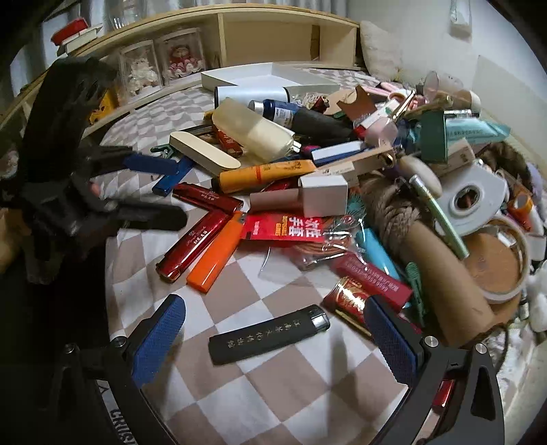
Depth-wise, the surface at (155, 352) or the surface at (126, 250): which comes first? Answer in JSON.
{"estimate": "surface at (155, 352)"}
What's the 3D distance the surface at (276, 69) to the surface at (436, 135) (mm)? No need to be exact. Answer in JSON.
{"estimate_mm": 643}
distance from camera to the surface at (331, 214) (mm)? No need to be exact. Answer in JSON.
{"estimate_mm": 180}
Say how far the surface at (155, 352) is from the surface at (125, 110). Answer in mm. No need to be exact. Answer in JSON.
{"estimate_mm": 722}
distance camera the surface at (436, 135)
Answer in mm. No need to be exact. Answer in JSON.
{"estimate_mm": 149}
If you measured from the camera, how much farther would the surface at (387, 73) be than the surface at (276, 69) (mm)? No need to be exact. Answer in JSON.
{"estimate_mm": 149}
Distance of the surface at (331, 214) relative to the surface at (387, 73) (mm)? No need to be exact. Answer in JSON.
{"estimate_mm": 1077}
